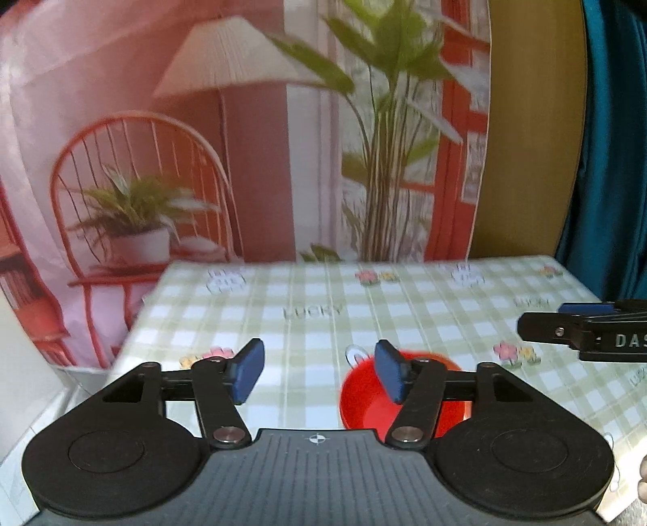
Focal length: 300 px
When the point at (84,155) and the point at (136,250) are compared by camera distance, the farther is the point at (136,250).
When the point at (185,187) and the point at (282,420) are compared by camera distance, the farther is the point at (185,187).
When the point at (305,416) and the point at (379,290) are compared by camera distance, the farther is the point at (379,290).
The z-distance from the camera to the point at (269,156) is 49.9 centimeters.
